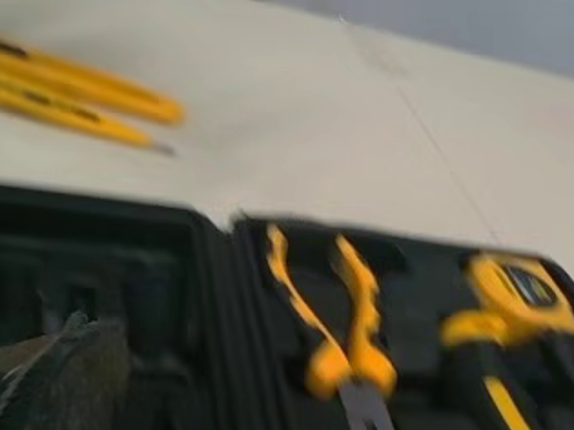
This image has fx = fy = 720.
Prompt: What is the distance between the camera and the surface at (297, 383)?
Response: ~26.9 cm

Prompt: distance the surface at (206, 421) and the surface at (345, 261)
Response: ~11.7 cm

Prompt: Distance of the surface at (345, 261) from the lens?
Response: ~33.2 cm

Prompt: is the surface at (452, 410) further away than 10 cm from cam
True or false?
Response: true

